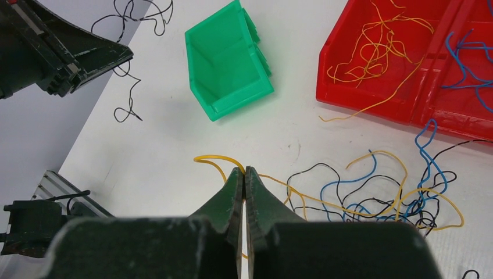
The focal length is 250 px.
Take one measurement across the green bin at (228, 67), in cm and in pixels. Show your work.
True size ≈ 12.3 cm
Opposite edges: (189, 77), (256, 44)
Apparent size = √((256 - 189)² + (77 - 44)²) = 75 px
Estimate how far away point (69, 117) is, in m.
0.712
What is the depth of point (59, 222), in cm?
42.0
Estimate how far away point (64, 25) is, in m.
0.268
